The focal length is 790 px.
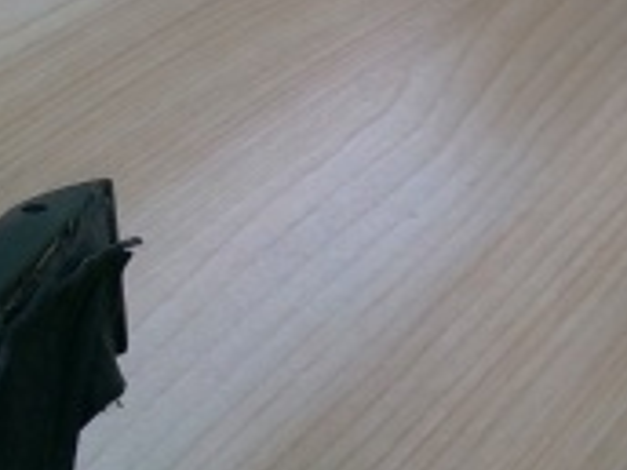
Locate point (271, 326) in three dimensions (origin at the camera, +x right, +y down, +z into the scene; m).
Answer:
(-0.010, 0.022, 0.192)

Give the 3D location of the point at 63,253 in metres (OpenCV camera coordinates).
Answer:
(-0.027, 0.002, 0.085)

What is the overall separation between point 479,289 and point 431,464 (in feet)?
0.147

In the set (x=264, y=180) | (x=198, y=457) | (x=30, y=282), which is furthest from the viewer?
(x=264, y=180)

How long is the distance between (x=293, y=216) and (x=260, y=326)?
3.0cm

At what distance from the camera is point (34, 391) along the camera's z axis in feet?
0.254

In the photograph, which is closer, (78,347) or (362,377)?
(78,347)

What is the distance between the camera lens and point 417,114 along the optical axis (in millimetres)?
217

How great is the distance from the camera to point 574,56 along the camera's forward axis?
22.8cm

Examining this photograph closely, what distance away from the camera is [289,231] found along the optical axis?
20.2cm

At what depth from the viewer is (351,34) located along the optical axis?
0.227 m

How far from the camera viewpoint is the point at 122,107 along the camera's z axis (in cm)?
21.3

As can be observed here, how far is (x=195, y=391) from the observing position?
0.185 metres

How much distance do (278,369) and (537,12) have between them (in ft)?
0.435

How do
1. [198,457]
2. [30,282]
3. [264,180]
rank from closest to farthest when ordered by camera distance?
[30,282] → [198,457] → [264,180]

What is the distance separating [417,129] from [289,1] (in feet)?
0.180

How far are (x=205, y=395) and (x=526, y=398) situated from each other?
76mm

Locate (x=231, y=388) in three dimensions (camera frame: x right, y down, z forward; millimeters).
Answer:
(-19, 36, 186)

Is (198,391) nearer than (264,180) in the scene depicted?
Yes

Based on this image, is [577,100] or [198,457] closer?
[198,457]

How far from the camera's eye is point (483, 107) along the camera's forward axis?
0.219 m

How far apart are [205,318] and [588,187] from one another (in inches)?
4.22

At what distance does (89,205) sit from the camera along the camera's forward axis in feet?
0.306
